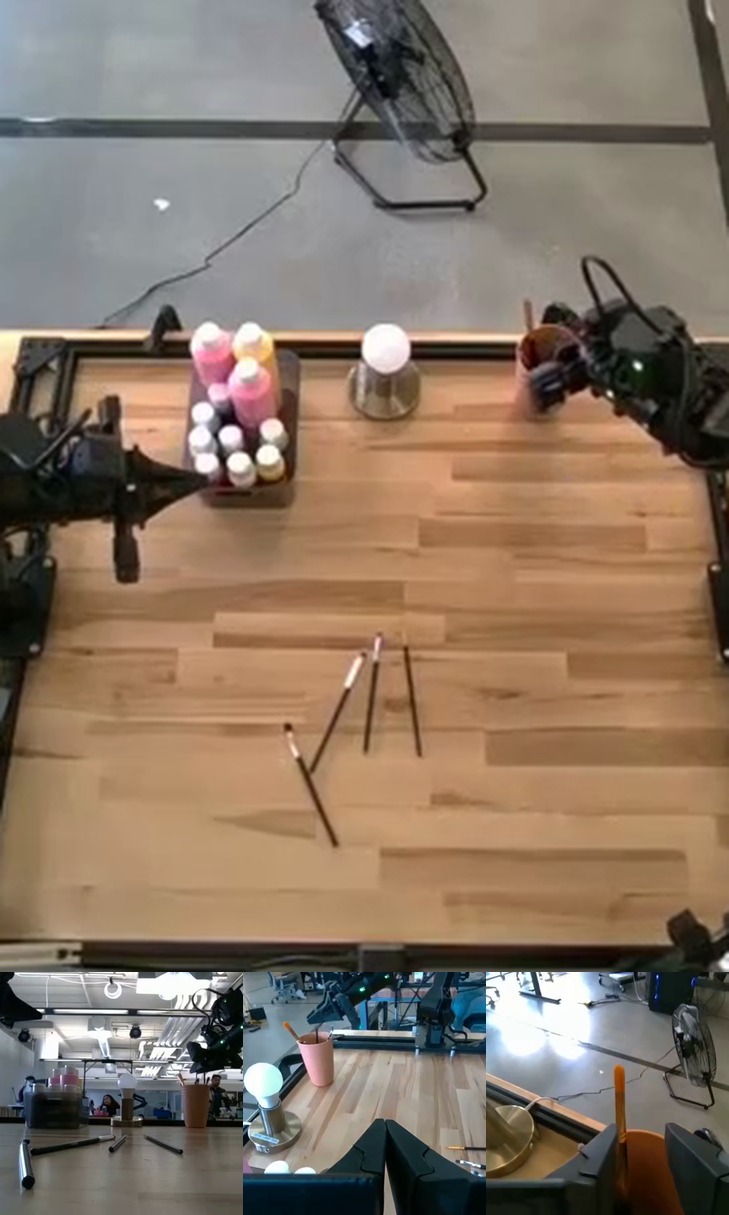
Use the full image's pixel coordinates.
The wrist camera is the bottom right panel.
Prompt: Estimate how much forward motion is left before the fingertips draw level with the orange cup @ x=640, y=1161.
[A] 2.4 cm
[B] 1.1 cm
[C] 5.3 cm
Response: C

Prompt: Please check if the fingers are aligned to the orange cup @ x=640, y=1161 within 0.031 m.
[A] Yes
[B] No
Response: B

